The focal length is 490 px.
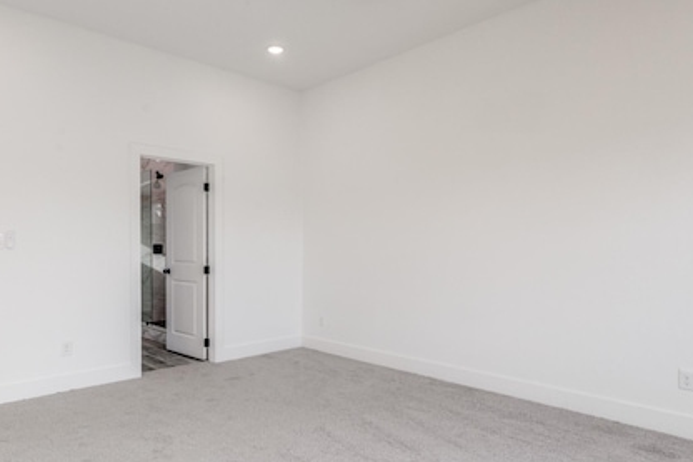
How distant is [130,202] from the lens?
4.27 meters

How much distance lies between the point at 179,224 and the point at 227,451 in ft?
10.3

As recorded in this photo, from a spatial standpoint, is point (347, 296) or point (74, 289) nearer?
point (74, 289)

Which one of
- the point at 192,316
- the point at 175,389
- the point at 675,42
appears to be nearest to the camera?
the point at 675,42

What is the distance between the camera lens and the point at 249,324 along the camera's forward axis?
522 cm

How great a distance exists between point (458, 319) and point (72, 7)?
4.02 metres

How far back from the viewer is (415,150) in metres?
4.76

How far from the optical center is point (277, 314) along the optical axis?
18.0 feet

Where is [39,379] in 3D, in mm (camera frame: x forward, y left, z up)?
(3648, 2461, -1186)

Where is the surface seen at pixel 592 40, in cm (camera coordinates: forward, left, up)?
(370, -171, 132)

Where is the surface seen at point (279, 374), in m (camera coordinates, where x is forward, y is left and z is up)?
(4.47, 0.64, -1.35)

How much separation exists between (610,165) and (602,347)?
4.16ft

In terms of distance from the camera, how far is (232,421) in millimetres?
3258

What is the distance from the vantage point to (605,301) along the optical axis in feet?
11.7

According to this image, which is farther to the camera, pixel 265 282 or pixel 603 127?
pixel 265 282

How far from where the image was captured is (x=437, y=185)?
4.58 m

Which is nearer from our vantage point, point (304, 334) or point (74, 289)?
point (74, 289)

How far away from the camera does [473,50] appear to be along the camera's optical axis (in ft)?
14.3

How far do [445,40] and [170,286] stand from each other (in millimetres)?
3809

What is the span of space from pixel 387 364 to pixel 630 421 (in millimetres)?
2090

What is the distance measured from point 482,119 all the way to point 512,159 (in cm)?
45

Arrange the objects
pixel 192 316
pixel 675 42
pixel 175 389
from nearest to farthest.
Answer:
pixel 675 42, pixel 175 389, pixel 192 316

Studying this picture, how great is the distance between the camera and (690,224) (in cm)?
326
